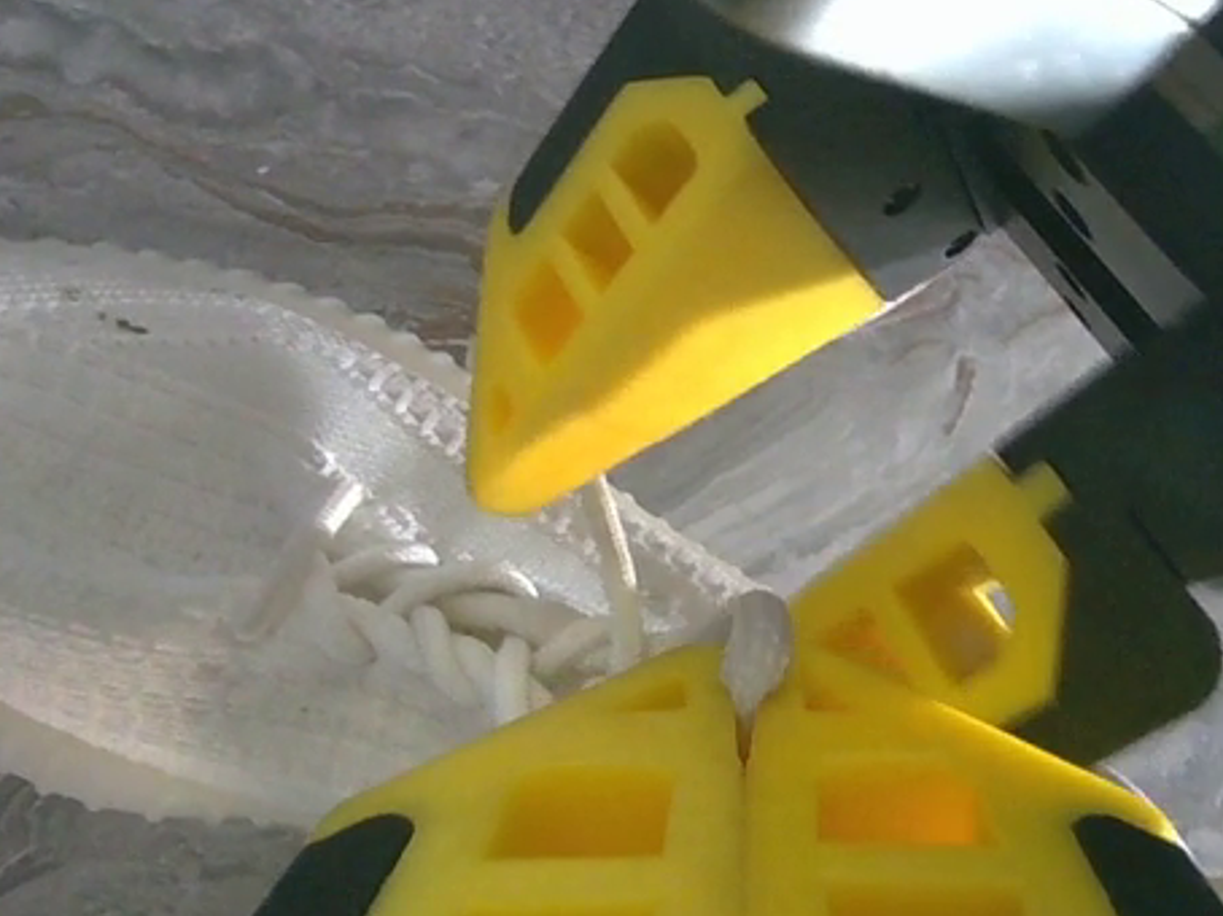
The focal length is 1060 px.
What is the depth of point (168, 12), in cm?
24.2
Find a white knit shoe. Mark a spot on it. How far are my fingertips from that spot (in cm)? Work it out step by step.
Where the fingertips would meet: at (741, 711), depth ≈ 9.3 cm
White knit shoe: at (179, 567), depth ≈ 17.4 cm
Ahead = object depth − fingertip depth = 17.4 − 9.3 = 8.1 cm
Right of the fingertips ≈ -9.2 cm
Down from the fingertips ≈ 0.7 cm
Straight-line distance = √(ahead² + right² + down²) = √(8.1² + (-9.2)² + 0.7²) = 12.3 cm
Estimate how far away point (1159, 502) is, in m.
0.086
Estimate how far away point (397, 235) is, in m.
0.239
